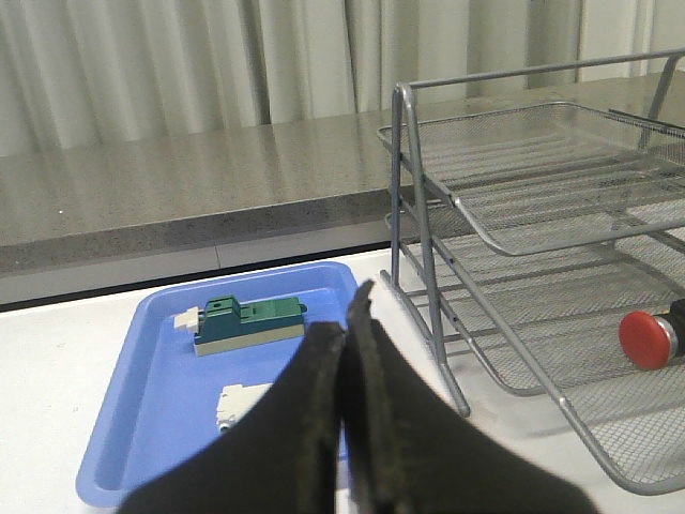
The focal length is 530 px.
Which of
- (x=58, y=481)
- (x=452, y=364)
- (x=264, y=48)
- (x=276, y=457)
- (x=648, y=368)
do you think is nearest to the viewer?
(x=276, y=457)

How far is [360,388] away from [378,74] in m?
1.094

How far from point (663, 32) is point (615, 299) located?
3.317 feet

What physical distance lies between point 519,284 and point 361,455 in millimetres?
556

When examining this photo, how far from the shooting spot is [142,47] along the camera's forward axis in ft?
3.433

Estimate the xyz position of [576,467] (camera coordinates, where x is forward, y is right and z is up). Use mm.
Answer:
(400, 175, -174)

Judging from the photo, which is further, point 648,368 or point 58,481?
point 58,481

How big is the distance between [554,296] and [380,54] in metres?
0.702

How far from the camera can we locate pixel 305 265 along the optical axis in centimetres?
65.9

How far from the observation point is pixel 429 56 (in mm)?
1119

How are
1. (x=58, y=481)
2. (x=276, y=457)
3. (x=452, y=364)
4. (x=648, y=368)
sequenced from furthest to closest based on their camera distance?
(x=452, y=364)
(x=58, y=481)
(x=648, y=368)
(x=276, y=457)

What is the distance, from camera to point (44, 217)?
71.6 centimetres

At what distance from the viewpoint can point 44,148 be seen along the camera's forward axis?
3.581 feet

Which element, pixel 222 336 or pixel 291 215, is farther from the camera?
pixel 291 215

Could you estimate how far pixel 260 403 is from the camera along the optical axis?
0.259ft

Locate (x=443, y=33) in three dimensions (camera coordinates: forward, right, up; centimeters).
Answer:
(110.1, 20.9, 41.9)

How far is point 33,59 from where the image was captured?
1017mm

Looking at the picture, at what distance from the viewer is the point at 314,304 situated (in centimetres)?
62.7

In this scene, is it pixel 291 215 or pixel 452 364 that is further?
pixel 291 215

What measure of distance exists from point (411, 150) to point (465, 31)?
0.764 metres

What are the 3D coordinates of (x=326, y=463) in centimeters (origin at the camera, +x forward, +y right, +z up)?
(6.3, -0.2, -2.7)

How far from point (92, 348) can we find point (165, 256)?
0.151 metres

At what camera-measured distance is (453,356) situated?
52.3 centimetres
